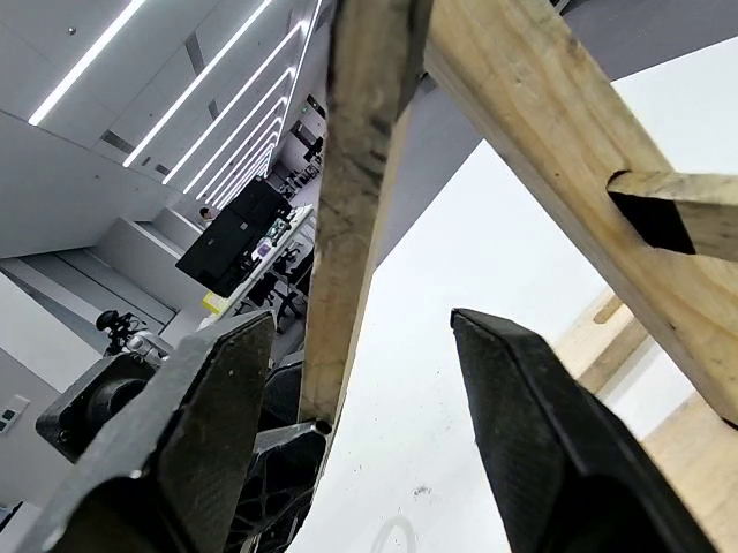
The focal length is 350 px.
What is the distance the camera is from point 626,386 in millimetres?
220

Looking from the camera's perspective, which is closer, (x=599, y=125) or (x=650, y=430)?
(x=599, y=125)

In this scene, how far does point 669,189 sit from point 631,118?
28 mm

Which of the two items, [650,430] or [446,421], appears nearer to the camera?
[650,430]

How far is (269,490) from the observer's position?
0.402ft

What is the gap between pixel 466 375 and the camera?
9.2cm

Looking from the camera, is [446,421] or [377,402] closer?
[446,421]

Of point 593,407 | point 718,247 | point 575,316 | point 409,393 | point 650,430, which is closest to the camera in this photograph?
point 593,407

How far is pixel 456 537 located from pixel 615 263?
219mm

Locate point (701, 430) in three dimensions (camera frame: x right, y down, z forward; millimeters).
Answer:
(154, 61, 159)

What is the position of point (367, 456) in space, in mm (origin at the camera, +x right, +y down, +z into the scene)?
(1, 168, 370)

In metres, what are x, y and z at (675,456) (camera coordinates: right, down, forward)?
(0.143, 0.074, 0.161)

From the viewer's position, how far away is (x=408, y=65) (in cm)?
6.7

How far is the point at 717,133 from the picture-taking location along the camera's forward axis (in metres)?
0.282

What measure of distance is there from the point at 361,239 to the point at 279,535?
12.5 centimetres

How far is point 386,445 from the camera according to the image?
1.176 feet

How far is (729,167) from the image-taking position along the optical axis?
0.256m

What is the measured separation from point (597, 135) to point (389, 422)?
33.1cm

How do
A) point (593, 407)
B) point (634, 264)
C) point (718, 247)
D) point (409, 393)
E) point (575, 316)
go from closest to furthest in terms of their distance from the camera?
point (593, 407) < point (718, 247) < point (634, 264) < point (575, 316) < point (409, 393)

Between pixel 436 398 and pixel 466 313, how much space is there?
27.1 centimetres

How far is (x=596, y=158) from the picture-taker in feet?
0.349

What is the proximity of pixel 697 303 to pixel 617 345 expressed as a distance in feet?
0.366

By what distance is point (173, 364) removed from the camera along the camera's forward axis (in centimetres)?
6.6
